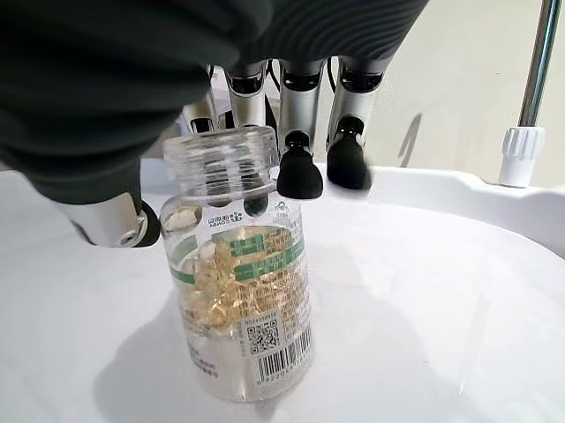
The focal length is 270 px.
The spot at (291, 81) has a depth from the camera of 11 centimetres.
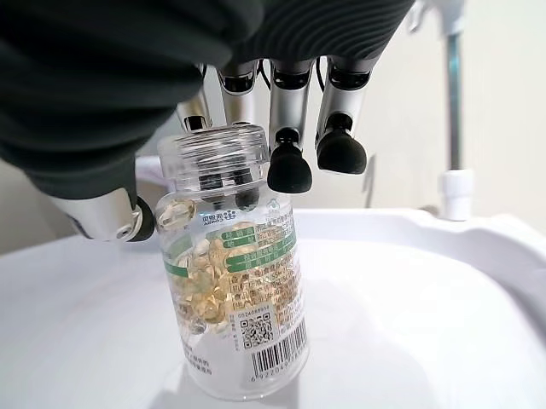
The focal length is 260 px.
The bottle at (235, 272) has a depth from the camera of 9 centimetres.
